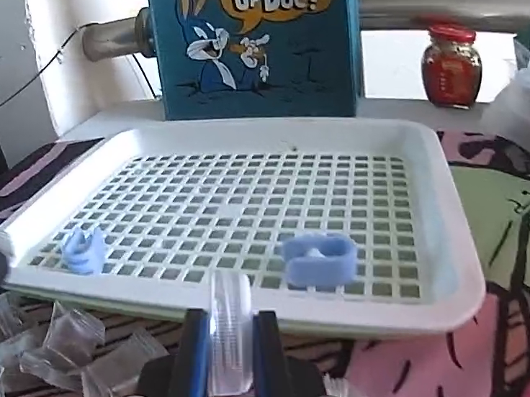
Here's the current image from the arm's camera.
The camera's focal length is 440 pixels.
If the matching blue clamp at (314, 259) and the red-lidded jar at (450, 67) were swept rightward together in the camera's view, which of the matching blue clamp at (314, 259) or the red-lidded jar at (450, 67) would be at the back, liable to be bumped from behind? the matching blue clamp
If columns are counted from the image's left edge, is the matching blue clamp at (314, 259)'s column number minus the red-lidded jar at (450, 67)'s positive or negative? negative
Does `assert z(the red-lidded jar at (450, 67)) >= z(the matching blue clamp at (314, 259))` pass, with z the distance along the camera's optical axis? yes
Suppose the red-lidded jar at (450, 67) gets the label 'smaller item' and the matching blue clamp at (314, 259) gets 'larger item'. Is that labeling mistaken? yes
